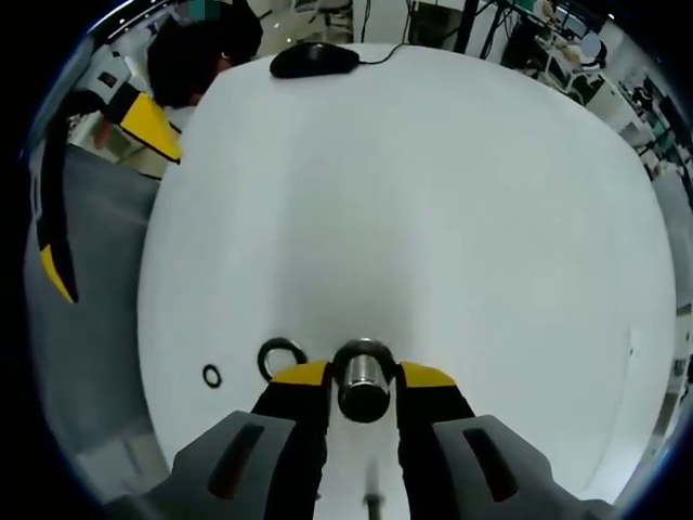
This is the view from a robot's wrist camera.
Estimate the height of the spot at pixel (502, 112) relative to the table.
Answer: It's 0.0 in up.
